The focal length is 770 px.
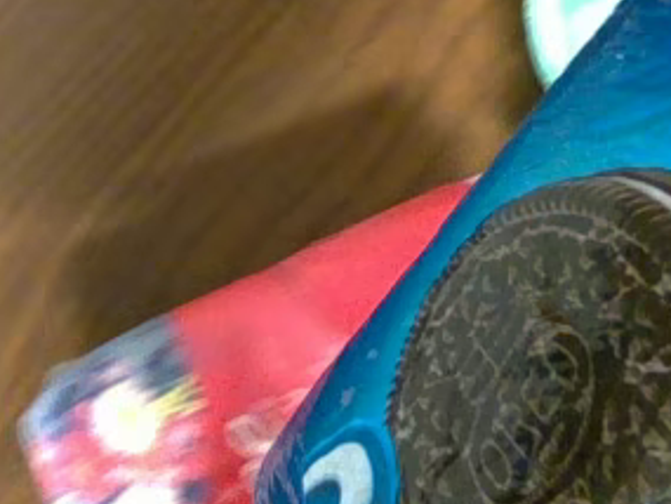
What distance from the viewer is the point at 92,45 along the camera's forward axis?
0.23 meters

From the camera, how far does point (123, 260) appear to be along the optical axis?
21.7 centimetres

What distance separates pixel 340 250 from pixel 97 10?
11.3cm

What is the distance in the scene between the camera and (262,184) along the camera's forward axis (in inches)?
8.67

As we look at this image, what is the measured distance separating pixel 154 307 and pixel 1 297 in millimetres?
44

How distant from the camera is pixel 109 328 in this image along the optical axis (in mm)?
215

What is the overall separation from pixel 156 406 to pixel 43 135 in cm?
10.1

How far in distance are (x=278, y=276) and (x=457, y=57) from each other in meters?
0.10

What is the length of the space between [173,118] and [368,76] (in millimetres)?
57

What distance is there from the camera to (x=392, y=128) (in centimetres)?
22.3

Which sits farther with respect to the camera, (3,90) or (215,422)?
(3,90)

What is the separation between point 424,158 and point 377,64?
3.1cm

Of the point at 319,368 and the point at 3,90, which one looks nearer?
the point at 319,368

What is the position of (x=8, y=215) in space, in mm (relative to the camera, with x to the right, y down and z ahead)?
(-93, -10, 219)

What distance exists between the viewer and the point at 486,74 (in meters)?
0.23

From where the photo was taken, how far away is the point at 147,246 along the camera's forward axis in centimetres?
21.8

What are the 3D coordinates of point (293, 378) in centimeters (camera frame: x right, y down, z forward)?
(-0.9, 2.6, 15.8)

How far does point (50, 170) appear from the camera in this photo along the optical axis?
0.22 m

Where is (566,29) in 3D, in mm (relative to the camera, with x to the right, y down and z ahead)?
(64, -61, 215)

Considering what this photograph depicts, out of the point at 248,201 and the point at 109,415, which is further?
the point at 248,201

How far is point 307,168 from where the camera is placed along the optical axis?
0.22 metres
